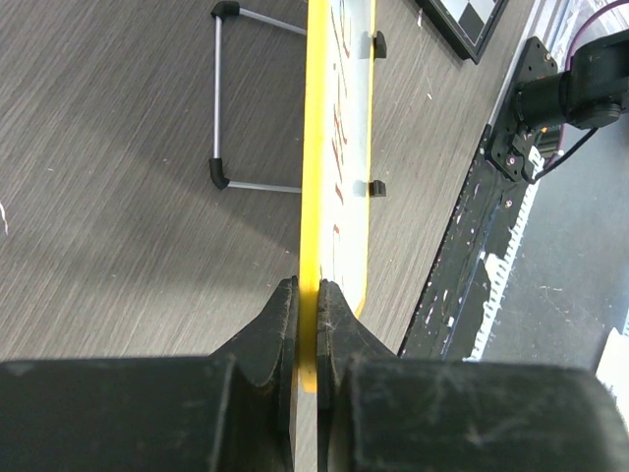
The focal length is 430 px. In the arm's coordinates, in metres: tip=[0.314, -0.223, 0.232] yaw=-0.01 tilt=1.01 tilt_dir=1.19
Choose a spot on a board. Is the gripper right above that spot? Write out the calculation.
Board: pixel (328, 98)
Going straight down, the gripper lands at: (173, 271)
Error right in the image ≈ 0.000 m
Error up in the image ≈ 0.064 m
Image right, in the arm's axes = (cos(yaw), sin(yaw)) = (cos(-0.01), sin(-0.01)) = (1.000, -0.010)
Image up, in the arm's axes = (-sin(yaw), cos(yaw)) = (0.010, 1.000)
Move = error right * image right + error up * image up = 0.000 * (1.000, -0.010) + 0.064 * (0.010, 1.000) = (0.001, 0.064) m
Target = tip + move = (0.314, -0.223) + (0.001, 0.064) = (0.315, -0.159) m
Length of the move = sqrt(0.001^2 + 0.064^2) = 0.064 m
Lined up (within 0.02 m)? 0.064 >= 0.02, so no
